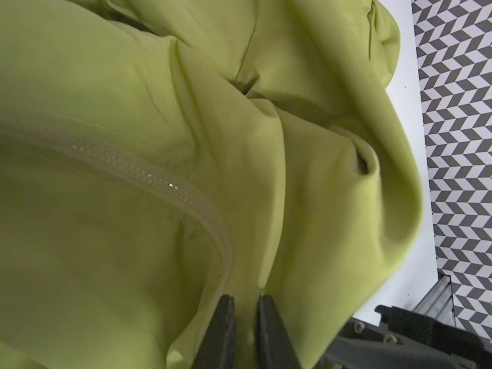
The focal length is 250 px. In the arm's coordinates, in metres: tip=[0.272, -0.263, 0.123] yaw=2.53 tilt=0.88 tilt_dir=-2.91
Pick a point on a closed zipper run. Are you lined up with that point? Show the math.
Closed zipper run: at (127, 162)
Going straight down, the gripper lands at: (237, 309)
Offset right in the image ≈ -0.027 m
Offset up in the image ≈ 0.057 m
Image right, in the arm's axes = (cos(yaw), sin(yaw)) = (cos(2.53), sin(2.53)) = (-0.819, 0.574)
Image up, in the arm's axes = (-sin(yaw), cos(yaw)) = (-0.574, -0.819)
Move = offset right · image right + offset up · image up = -0.027 · (-0.819, 0.574) + 0.057 · (-0.574, -0.819) = (-0.011, -0.062) m
Goal = tip + move = (0.272, -0.263) + (-0.011, -0.062) = (0.261, -0.325) m
Distance to move = √((-0.011)² + (-0.062)²) = 0.063 m
Lined up (within 0.02 m)? 0.063 ≥ 0.02, so no
